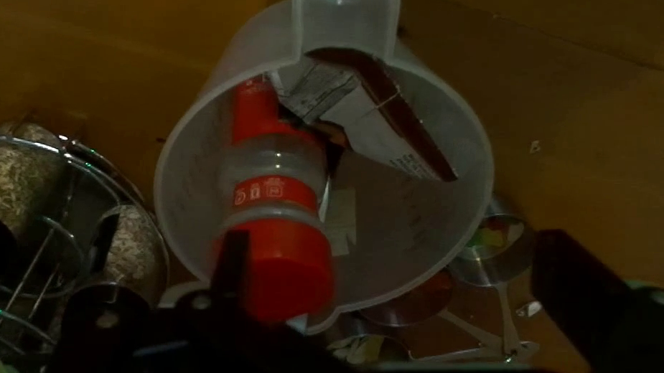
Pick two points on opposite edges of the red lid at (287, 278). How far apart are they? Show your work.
True size ≈ 4.2 cm
Edges: (278, 219), (293, 317)
Apparent size = √((293 - 278)² + (317 - 219)²) = 99 px
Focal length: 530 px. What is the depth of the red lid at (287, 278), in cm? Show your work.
Depth = focal length × true size / apparent size = 530 × 4.2 / 99 = 22.5 cm
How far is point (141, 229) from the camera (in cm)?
32.2
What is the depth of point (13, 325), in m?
0.23
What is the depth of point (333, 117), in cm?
24.8
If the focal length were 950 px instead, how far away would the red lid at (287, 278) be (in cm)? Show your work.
Depth = focal length × true size / apparent size = 950 × 4.2 / 99 = 40.3 cm
